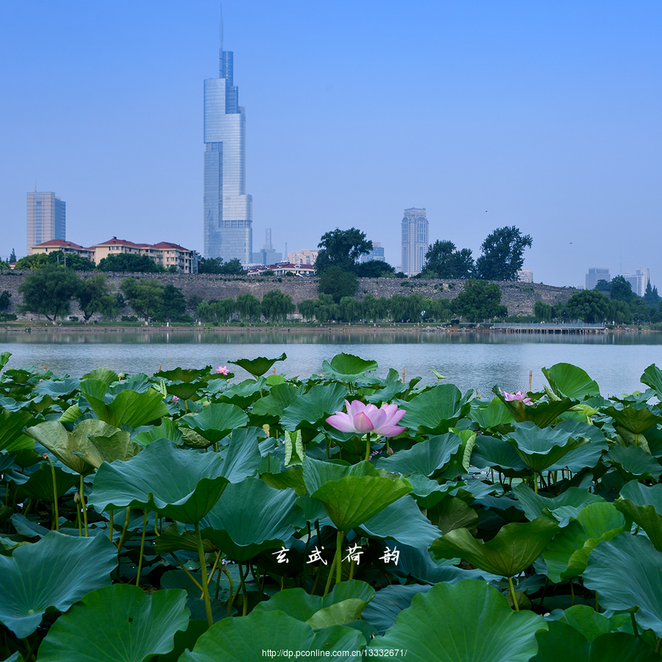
Prompt: What's nearer the camera in this picture, the pink lotus flower near (368, 419) or the lotus leaf near (499, 548)?
Response: That would be the lotus leaf.

Prompt: What's nearer the camera in this picture, the lotus leaf stem near (204, 575) or pixel (635, 438)?
Response: That would be the lotus leaf stem near (204, 575).

Prompt: What's nearer the camera in this picture, the large green lotus leaf near (162, 482) or pixel (621, 557)?
Response: That would be pixel (621, 557).

Prompt: Tell me the distance between the camera and pixel (507, 564).
Response: Its depth is about 8.6 feet.

Prompt: i need the depth for pixel (407, 513)
Response: 9.1 feet.

Prompt: Judging from the image, how far is the pink lotus flower near (368, 419) from the lotus leaf near (499, 548)?
Response: I get 2.7 feet.

